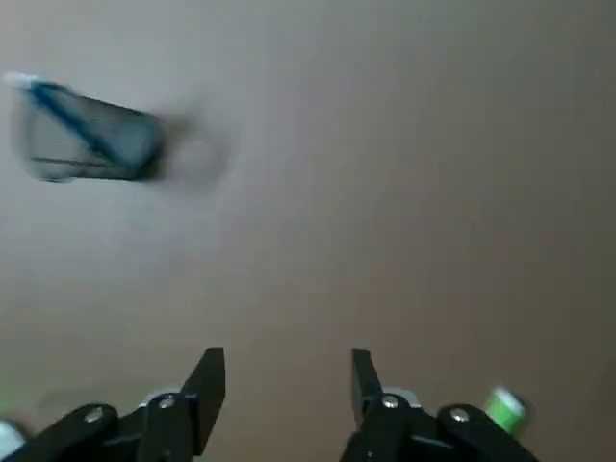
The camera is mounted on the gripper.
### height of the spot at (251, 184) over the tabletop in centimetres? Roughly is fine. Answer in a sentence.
The spot at (251, 184) is 0 centimeters above the tabletop.

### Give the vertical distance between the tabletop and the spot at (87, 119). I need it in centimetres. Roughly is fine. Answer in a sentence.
Measured up from the tabletop, the spot at (87, 119) is at 5 centimeters.

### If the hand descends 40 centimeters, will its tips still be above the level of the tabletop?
No.

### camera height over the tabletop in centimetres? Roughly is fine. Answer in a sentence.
The lens's height over the tabletop is 34 centimeters.

